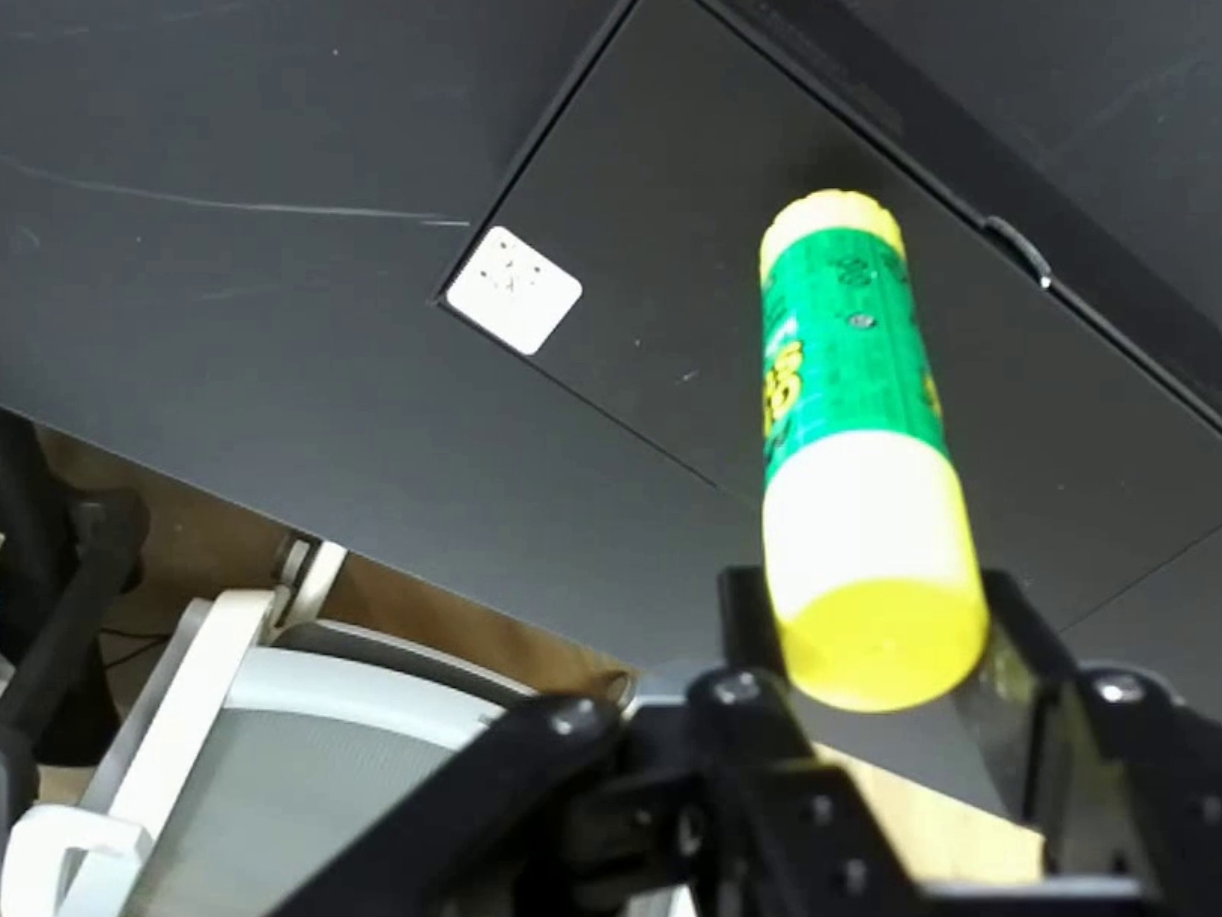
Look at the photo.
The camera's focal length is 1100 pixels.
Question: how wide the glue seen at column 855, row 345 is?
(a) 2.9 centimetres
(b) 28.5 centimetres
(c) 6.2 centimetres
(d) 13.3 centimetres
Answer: a

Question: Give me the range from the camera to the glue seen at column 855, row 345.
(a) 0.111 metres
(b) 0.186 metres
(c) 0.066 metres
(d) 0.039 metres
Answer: b

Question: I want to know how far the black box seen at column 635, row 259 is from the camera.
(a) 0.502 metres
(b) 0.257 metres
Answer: b

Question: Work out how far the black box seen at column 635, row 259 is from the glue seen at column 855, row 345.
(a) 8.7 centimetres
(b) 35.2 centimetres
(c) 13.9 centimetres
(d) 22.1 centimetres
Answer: a

